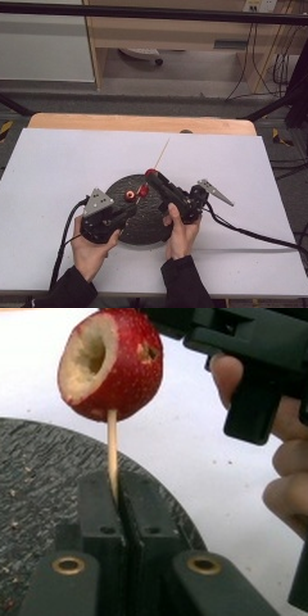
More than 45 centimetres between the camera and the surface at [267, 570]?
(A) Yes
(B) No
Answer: B
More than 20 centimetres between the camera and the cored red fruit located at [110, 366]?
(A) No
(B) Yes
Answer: A
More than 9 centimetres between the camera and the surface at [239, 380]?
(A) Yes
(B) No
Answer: A
